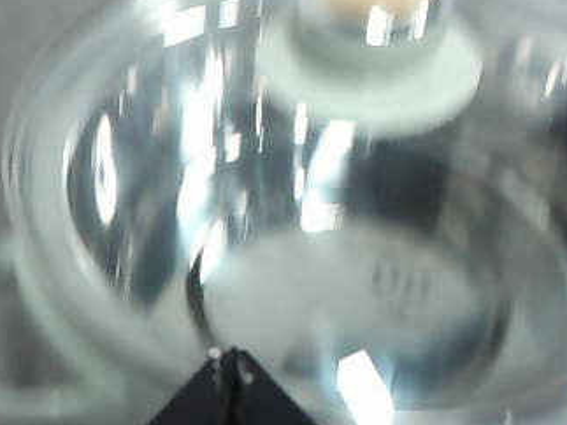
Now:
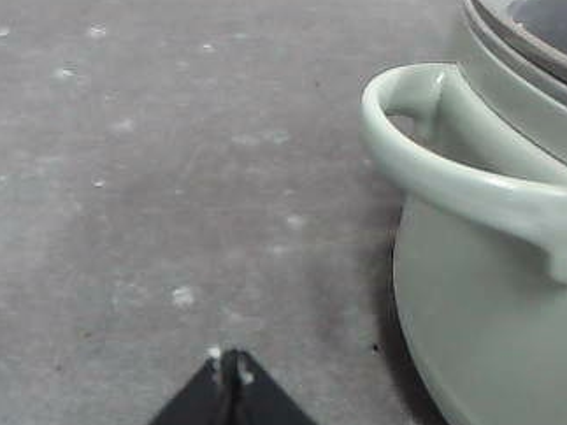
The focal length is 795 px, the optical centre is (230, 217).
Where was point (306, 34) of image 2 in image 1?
out of view
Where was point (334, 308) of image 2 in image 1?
[25, 366]
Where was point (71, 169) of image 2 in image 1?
out of view
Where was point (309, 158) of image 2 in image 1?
out of view
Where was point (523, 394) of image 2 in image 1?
out of view
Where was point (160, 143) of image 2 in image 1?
out of view
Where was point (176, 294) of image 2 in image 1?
out of view
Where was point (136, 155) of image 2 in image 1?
out of view
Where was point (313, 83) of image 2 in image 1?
out of view
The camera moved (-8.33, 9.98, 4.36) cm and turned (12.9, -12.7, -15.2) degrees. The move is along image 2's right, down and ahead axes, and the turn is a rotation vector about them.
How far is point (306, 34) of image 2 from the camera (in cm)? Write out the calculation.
Same point in image 1: out of view, so can't triangulate
Estimated depth ≈ 56.8 cm
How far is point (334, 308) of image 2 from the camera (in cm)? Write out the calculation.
Same point in image 1: (25, 366)
Lens distortion: small
With the camera's turn undone = (25, 366) rotated by (-12.9, 12.7, 15.2) degrees = (141, 513)
Shift in y = 513 - 308 = 205 px
Pixels from centre = 513 - 217 = 296 px
Depth = (focal length * move down - pixels from centre * move ahead) / shift = (795 * 9.98 - 296 * 4.36) / 205 = (7934.1 - 1290.56) / 205 = 6643.54 / 205 = 32.4 cm
